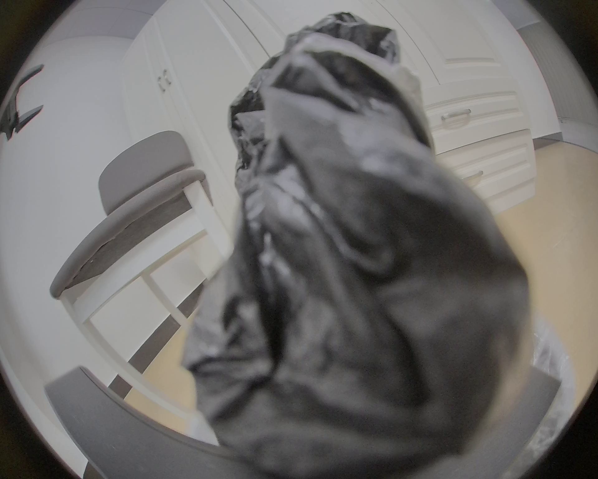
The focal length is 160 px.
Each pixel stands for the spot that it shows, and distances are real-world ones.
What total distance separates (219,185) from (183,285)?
71.6 cm

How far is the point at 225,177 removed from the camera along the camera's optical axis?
521 millimetres

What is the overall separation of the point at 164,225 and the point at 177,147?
47.0 centimetres

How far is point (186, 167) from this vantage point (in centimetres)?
48.3

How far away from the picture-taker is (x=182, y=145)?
455 millimetres

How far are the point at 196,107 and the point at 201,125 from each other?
78 millimetres

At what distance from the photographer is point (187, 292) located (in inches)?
33.75

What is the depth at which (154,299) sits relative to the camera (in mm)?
661

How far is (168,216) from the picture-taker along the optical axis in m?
0.195

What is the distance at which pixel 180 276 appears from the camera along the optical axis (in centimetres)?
85.3

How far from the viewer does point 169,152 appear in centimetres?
43.6

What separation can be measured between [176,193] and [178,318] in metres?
0.561

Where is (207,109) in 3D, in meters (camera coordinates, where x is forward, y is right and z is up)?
(0.418, -0.319, 0.450)

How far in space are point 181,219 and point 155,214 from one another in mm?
40

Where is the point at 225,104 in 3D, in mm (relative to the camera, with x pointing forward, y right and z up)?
(400, -238, 438)

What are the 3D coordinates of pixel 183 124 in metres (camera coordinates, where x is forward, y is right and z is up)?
(0.455, -0.445, 0.443)

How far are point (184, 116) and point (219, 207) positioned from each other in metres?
0.394

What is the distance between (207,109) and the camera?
0.416m
